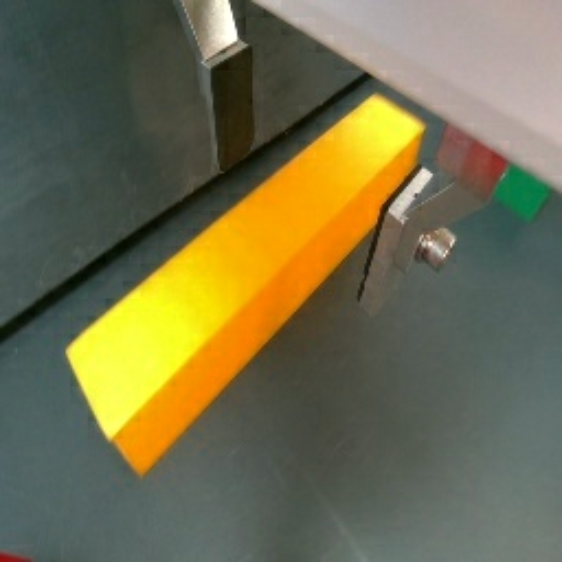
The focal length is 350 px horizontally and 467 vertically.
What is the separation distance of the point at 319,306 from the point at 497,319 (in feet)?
0.307

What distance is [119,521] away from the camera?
13.8 centimetres

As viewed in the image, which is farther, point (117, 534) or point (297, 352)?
point (297, 352)

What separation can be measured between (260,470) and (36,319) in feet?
0.444

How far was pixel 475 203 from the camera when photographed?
94mm

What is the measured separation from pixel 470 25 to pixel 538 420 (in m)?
0.155

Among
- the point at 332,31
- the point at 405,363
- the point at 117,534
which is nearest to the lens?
the point at 332,31

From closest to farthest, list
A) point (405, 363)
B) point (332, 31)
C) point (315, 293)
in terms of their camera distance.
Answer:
point (332, 31)
point (405, 363)
point (315, 293)

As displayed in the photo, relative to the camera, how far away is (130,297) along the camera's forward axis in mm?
144

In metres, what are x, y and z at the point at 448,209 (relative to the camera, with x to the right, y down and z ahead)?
(0.051, -0.016, 0.100)

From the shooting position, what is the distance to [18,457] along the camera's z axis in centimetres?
15.0

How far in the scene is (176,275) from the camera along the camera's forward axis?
14.9cm

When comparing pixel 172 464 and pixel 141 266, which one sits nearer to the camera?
pixel 172 464

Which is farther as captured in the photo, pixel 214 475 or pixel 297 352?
pixel 297 352

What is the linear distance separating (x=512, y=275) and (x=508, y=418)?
0.068 metres

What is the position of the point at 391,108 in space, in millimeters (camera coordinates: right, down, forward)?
(71, -79, 207)

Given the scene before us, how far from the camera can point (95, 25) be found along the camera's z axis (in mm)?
186

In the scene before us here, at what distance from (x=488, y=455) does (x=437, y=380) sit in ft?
0.099

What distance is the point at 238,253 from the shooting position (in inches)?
6.09

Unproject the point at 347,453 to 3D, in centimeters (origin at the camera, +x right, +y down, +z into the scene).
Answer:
(3.2, 5.6, 14.9)

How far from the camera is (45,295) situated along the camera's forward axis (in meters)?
0.181

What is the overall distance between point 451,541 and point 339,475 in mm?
46

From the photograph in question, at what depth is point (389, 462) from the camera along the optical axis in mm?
147
